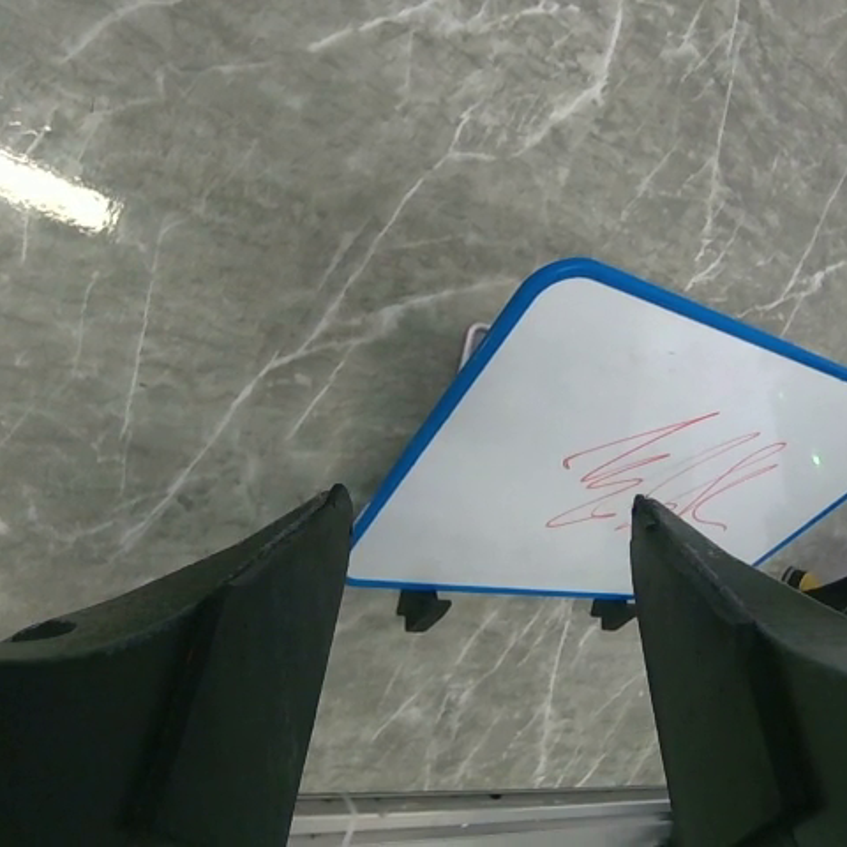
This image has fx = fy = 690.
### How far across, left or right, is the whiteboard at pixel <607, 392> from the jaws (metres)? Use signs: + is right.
0.043

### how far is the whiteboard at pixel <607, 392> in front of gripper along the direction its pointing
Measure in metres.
0.116

